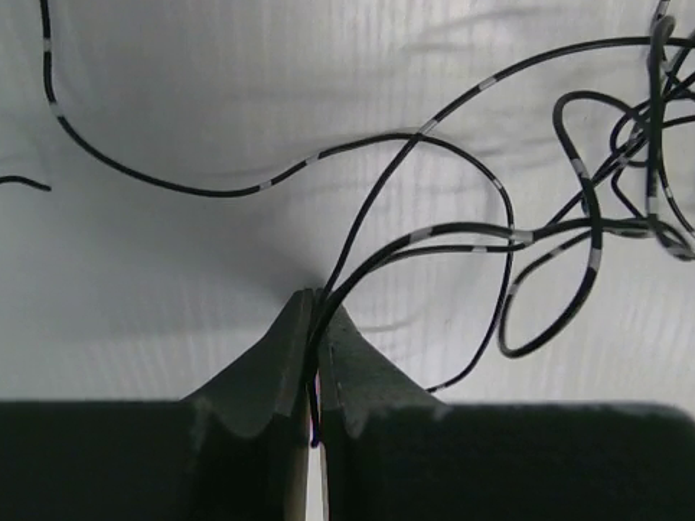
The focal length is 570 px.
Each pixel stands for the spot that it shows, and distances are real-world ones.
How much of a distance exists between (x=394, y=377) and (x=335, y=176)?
0.058 m

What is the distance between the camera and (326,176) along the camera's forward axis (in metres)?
0.131

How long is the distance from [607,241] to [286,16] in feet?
0.328

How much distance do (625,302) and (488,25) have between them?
3.46 inches

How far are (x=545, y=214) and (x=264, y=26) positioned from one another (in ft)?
0.270

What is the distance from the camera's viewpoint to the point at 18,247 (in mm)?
128

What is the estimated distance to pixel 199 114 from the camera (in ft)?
0.393

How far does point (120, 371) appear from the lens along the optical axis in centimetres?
14.9

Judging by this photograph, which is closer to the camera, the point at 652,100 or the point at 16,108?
the point at 16,108

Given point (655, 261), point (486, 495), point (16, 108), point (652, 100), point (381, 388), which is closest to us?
point (486, 495)

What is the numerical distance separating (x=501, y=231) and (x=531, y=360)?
0.045 m

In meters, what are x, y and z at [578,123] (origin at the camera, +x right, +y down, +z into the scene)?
(0.054, -0.032, 0.134)

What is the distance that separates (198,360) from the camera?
0.151 metres

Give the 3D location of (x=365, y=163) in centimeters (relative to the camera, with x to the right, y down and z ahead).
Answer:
(0.3, -2.2, 13.1)

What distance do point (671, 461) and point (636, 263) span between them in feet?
0.451

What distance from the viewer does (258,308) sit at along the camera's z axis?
145 millimetres

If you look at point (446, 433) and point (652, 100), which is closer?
point (446, 433)

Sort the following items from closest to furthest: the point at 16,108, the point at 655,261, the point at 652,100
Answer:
1. the point at 16,108
2. the point at 652,100
3. the point at 655,261

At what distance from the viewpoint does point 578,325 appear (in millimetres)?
163

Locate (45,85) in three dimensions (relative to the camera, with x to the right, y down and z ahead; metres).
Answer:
(-0.064, -0.037, 0.112)

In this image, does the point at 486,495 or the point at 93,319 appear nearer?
the point at 486,495

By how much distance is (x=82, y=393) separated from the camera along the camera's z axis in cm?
15.1

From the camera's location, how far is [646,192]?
5.73 inches
